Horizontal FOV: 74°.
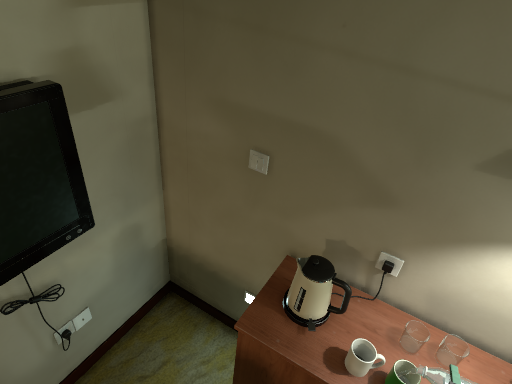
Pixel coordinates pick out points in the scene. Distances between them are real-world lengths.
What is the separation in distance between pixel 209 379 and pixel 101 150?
130.4 centimetres

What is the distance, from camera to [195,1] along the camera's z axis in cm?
116.7

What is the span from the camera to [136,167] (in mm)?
1548

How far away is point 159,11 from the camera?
49.77 inches

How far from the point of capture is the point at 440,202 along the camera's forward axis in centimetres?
105.1

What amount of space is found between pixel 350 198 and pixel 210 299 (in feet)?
3.975

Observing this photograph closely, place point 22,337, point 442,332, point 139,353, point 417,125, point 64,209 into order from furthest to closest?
point 139,353 > point 22,337 > point 442,332 > point 64,209 > point 417,125

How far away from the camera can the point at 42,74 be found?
104.4 cm

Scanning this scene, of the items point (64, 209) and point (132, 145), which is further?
point (132, 145)

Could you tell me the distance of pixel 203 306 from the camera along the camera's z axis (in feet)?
6.895

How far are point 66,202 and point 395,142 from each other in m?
1.107

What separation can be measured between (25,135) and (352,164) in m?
1.006

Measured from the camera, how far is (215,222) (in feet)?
5.494

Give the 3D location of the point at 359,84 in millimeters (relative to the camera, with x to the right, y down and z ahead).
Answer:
(311, -323, 1013)

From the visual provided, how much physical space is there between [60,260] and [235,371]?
0.844 meters

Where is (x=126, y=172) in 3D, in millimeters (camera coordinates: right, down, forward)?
(-579, -87, 1506)

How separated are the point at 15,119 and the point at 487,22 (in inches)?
48.42

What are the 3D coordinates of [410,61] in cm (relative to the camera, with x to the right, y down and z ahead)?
(42.0, -35.5, 91.6)

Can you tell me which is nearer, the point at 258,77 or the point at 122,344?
the point at 258,77

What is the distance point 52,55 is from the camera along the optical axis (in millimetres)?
1049

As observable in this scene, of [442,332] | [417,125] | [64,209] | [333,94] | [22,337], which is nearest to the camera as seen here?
[417,125]

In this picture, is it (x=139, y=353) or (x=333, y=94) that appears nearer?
(x=333, y=94)

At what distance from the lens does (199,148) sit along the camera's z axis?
149.1cm
